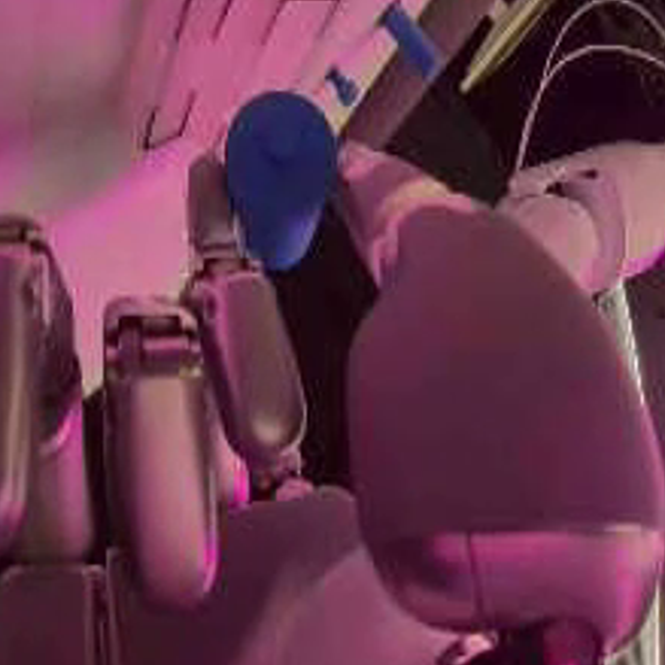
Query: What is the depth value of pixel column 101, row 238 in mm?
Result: 167
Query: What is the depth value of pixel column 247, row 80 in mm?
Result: 140
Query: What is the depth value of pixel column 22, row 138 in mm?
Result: 89
